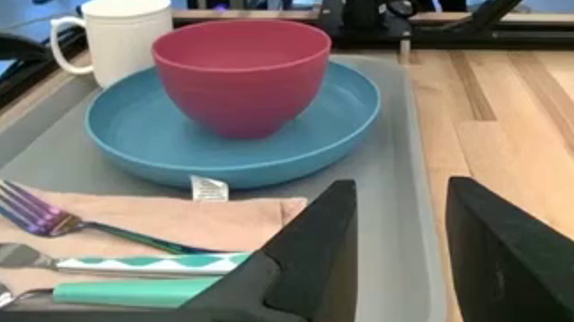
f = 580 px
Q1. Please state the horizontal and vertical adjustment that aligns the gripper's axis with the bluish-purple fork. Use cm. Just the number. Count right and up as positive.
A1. (-22.6, -14.4)

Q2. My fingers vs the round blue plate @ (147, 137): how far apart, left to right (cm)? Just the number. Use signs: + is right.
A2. -19.1

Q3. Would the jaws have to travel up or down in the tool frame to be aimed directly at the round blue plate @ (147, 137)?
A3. down

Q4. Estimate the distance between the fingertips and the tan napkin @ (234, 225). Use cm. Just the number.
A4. 29.0

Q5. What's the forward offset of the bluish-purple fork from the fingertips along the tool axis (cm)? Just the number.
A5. 23.6

